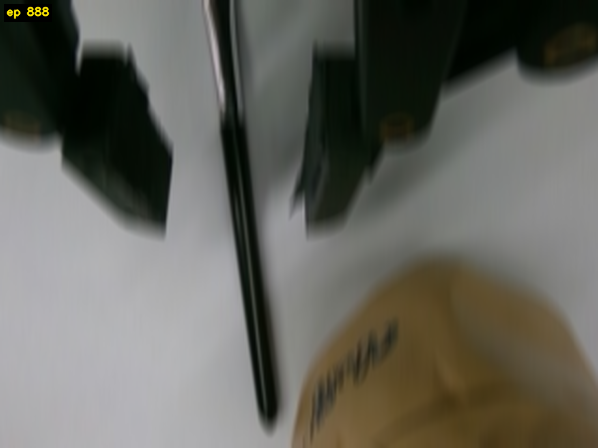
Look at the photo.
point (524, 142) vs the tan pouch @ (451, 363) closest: The tan pouch @ (451, 363)
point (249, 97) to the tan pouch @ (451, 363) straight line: 3.5 inches
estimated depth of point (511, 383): 2.9 inches
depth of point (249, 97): 4.8 inches
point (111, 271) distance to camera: 5.3 inches
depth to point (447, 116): 4.7 inches
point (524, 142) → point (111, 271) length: 5.4 inches
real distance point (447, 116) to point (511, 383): 3.0 inches
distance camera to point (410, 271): 4.8 inches
